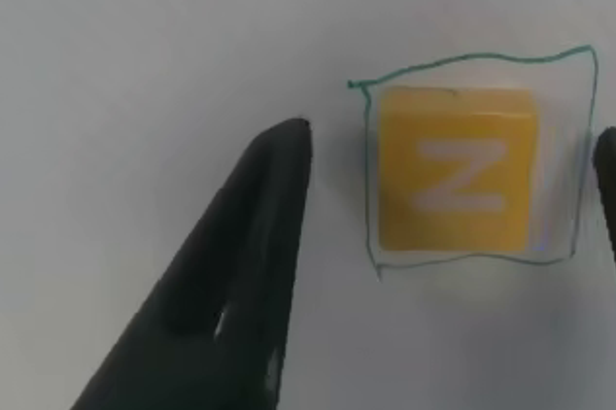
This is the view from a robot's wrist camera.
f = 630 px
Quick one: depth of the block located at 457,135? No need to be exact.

about 5 in

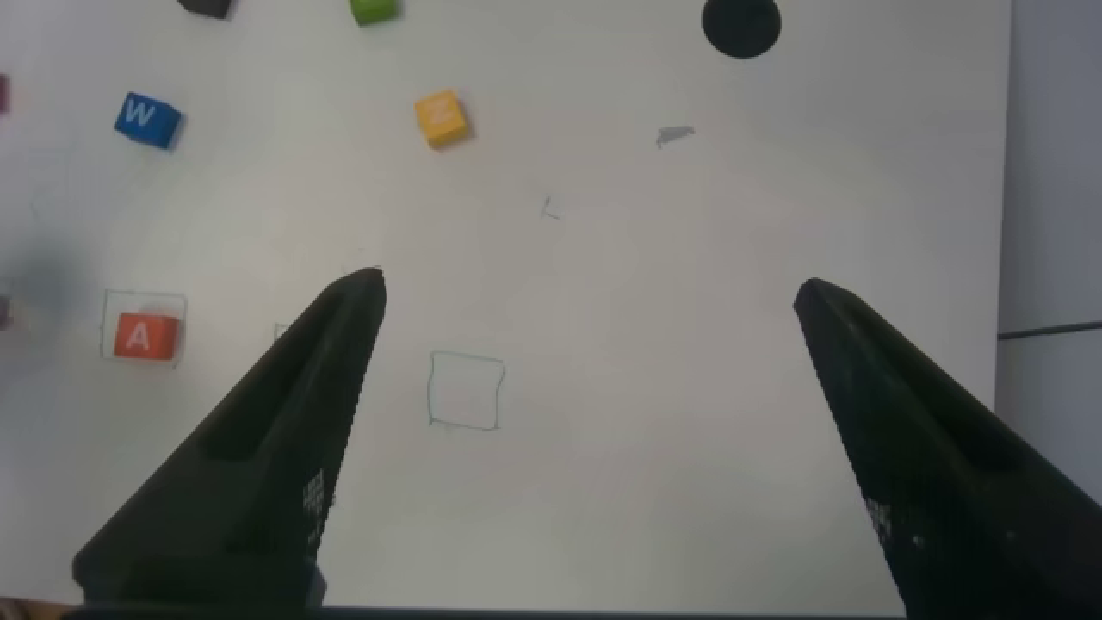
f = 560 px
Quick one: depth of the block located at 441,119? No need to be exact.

about 15 in

